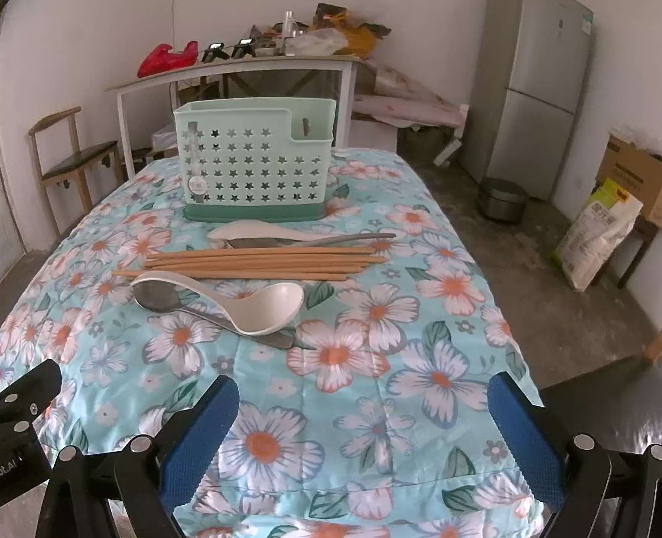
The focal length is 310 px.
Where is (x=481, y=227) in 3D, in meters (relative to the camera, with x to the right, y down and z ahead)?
(0.754, -0.221, 1.422)

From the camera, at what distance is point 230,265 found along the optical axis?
0.926ft

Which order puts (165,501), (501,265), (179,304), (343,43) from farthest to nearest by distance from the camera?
1. (501,265)
2. (343,43)
3. (179,304)
4. (165,501)

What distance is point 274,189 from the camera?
1.123 feet

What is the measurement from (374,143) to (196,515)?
2.003 meters

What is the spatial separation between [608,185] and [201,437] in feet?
5.333

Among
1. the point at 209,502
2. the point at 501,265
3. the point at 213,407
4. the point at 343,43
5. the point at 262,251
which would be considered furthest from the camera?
the point at 501,265

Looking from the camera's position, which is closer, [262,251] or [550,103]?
[262,251]

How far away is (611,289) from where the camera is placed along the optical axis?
3.583 ft

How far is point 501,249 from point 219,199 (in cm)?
130.9

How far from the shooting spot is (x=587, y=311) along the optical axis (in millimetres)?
960

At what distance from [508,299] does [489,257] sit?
269 mm

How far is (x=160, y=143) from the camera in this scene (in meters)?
1.318

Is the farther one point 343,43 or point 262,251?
point 343,43

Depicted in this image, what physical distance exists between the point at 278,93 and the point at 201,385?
2.162m

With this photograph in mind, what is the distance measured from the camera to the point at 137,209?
39.0cm

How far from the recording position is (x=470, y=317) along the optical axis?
24.6 cm

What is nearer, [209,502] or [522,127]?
[209,502]

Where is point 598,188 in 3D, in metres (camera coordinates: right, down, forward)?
(1.250, -0.426, 1.013)

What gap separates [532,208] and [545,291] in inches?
38.12

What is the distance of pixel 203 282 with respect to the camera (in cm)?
26.5

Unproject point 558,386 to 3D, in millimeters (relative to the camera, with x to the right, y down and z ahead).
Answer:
(260, 132, 263)

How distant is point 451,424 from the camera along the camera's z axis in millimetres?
164
